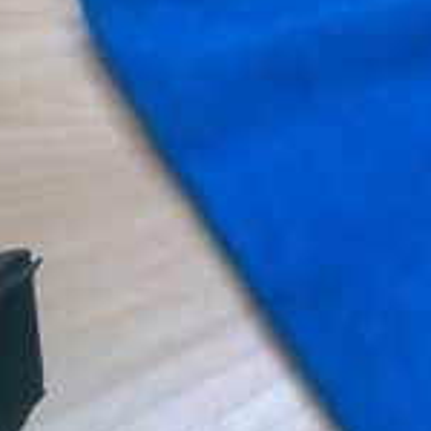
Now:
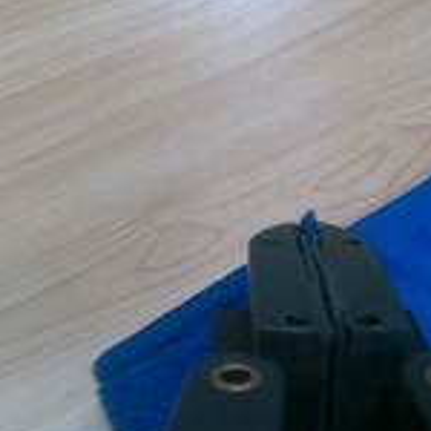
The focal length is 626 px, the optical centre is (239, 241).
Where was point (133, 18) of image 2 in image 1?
out of view
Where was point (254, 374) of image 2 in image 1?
on the gripper
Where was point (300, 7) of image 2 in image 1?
out of view
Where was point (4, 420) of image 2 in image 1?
out of view
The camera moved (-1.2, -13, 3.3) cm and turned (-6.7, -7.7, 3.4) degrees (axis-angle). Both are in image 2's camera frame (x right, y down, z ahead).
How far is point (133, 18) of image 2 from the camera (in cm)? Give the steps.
Match in image 1: out of view, so can't triangulate
Depth by eye: about 26.2 cm
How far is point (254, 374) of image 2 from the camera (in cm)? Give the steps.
Match in image 1: it moves with the camera, so can't triangulate
Depth by eye: about 7.4 cm
